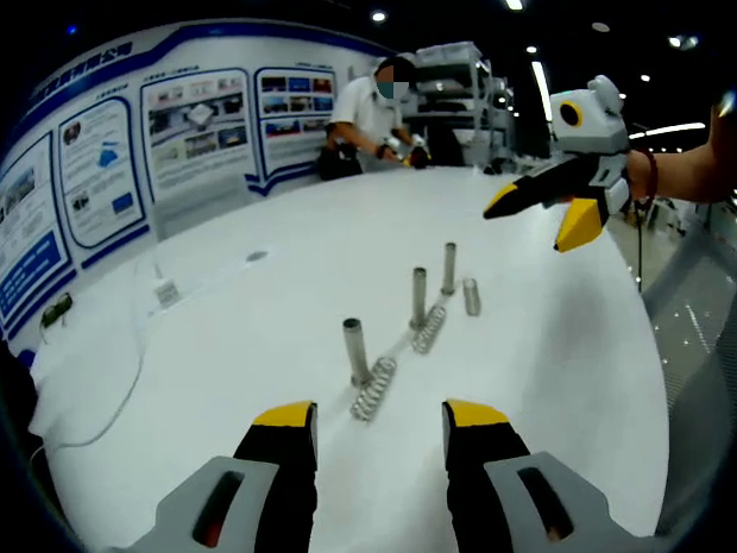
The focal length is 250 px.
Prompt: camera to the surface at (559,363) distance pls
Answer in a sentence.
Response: It's 16.1 cm away.

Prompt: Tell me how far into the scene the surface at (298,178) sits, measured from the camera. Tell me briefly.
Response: 232.2 cm or so.

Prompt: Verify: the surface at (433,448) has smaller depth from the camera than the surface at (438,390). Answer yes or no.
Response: Yes.

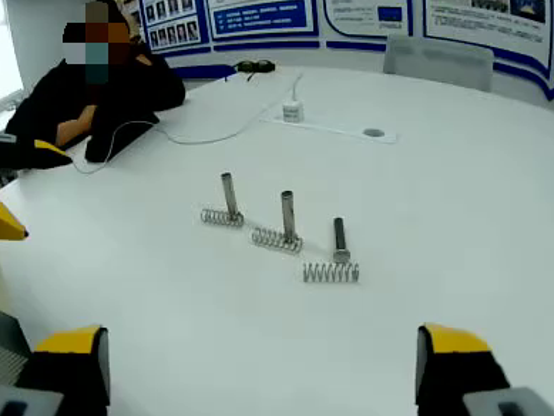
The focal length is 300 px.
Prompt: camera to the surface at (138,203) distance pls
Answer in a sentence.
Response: It's 40.5 cm away.

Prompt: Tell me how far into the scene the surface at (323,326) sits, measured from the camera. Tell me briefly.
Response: 22.9 cm or so.

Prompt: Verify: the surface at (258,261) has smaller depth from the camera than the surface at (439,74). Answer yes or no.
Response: Yes.

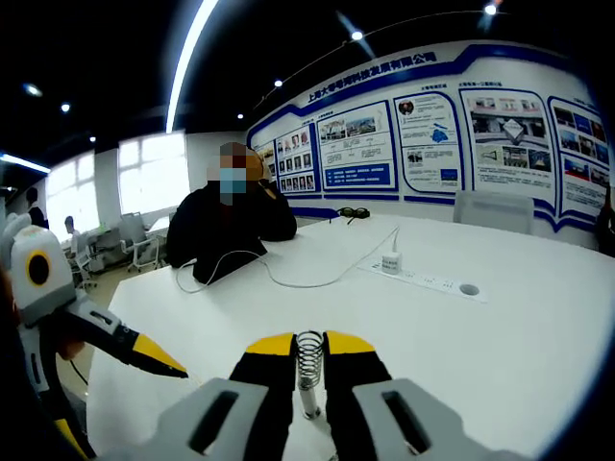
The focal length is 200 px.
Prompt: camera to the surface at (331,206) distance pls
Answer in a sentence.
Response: It's 296.5 cm away.

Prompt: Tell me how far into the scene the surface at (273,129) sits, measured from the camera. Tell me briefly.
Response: 348.9 cm or so.

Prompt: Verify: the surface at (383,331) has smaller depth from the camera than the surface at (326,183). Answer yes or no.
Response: Yes.

